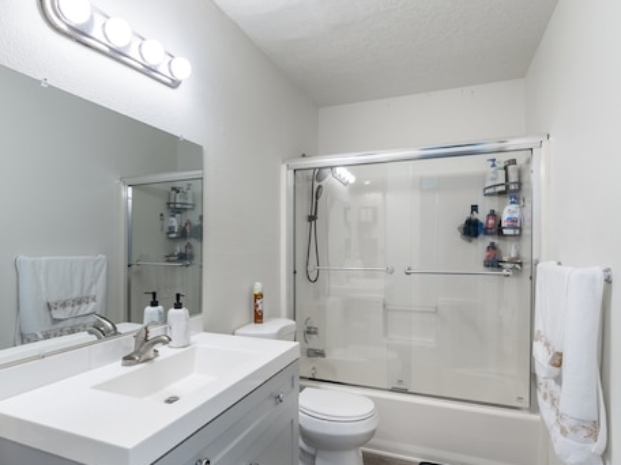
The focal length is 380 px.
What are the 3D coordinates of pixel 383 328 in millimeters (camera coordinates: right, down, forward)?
(511, 695, 2767)

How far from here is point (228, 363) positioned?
1428 mm

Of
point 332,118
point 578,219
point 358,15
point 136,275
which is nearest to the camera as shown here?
point 136,275

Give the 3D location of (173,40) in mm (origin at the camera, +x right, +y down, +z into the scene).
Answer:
(-594, -825, 1621)

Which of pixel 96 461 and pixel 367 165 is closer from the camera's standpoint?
pixel 96 461

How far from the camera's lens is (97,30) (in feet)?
3.96

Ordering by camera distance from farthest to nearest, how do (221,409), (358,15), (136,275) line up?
(358,15), (136,275), (221,409)

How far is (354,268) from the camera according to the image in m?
2.82

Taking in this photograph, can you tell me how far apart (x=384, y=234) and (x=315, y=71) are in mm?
1238

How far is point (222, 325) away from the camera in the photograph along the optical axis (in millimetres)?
1929

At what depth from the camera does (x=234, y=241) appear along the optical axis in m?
2.08

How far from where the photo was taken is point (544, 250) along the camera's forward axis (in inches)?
87.5

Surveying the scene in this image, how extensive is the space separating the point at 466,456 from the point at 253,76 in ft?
8.46

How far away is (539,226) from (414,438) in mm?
1455

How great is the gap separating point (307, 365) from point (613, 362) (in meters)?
1.85

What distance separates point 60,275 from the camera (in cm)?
112

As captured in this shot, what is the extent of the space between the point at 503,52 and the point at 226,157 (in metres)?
1.86

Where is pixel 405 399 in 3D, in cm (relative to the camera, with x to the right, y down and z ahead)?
(59, 106, 243)

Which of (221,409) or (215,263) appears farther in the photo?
(215,263)

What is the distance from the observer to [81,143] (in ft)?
3.91

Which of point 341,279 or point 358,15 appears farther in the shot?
point 341,279

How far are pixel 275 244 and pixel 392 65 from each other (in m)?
1.43

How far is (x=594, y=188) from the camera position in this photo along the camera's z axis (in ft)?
5.10
